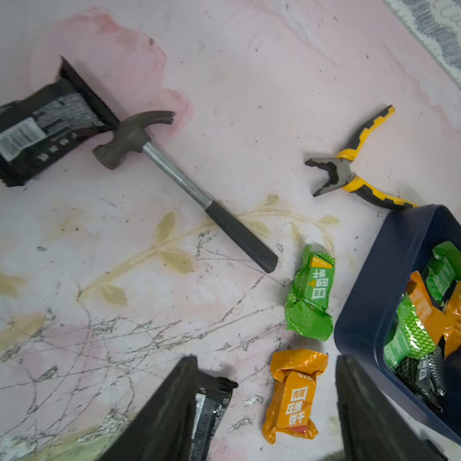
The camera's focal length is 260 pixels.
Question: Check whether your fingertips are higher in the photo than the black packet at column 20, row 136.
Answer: No

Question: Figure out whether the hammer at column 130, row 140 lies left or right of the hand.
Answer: Left

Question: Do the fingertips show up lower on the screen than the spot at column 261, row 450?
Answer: No

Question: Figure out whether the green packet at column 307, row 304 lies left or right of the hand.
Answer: Right

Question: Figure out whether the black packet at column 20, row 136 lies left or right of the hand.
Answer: Left

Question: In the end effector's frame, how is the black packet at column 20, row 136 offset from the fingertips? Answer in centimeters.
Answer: 15.1 cm to the left; 6.1 cm up; 10.2 cm forward

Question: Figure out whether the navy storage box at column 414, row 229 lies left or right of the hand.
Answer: Right

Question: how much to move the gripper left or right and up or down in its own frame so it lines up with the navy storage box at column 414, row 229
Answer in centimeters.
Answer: 15.9 cm to the right; 4.2 cm down

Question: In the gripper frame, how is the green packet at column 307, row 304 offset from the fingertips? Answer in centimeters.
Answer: 3.8 cm to the right; 8.5 cm down; 12.3 cm forward

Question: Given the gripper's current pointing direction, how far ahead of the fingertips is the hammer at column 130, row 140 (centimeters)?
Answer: 13.7 cm

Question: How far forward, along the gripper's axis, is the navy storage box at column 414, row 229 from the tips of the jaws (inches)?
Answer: 7.2 in

